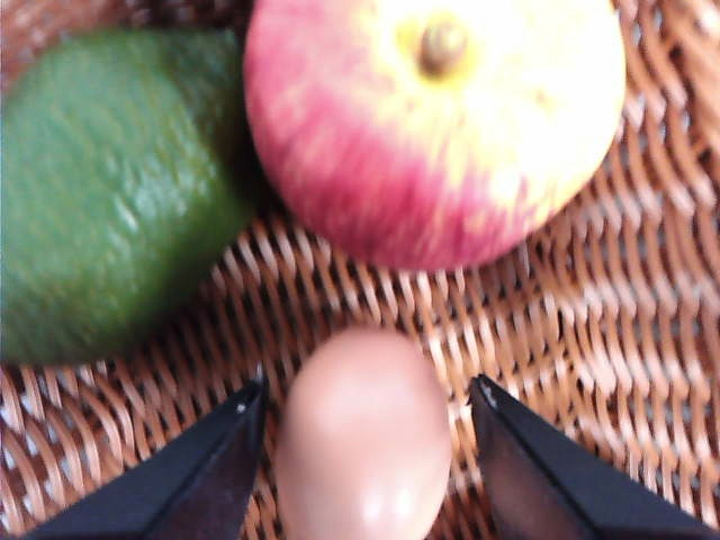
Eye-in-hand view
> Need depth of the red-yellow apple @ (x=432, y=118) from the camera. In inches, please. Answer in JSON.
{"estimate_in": 3.0}
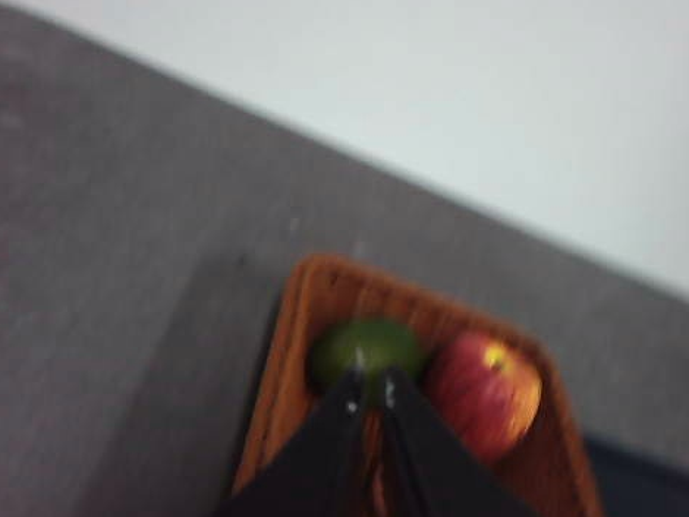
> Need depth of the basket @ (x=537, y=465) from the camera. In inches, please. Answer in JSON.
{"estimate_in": 16.0}
